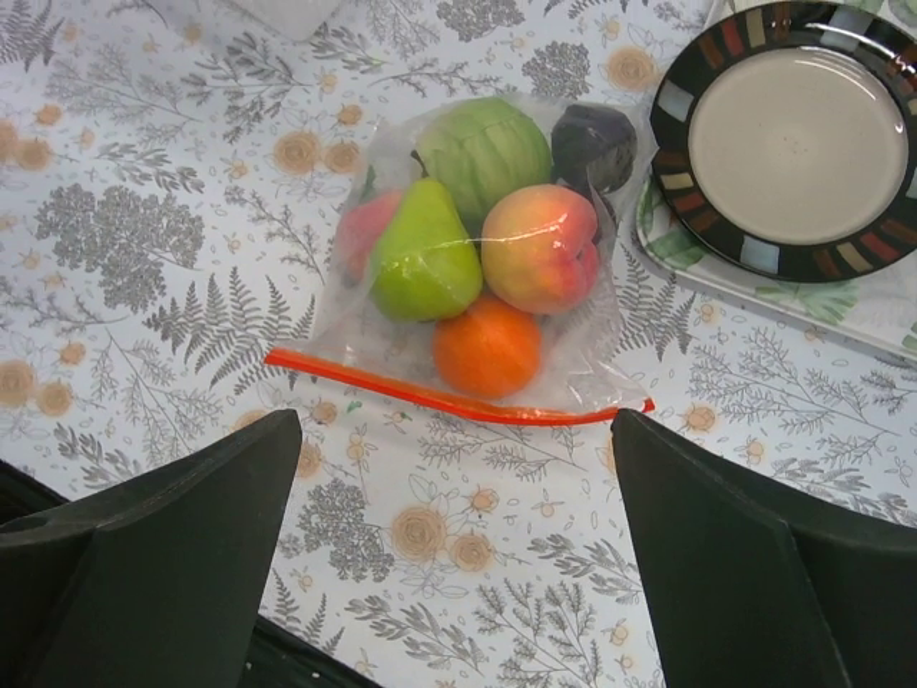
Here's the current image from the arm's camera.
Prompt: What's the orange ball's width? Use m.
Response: 0.072

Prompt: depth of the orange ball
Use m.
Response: 0.365

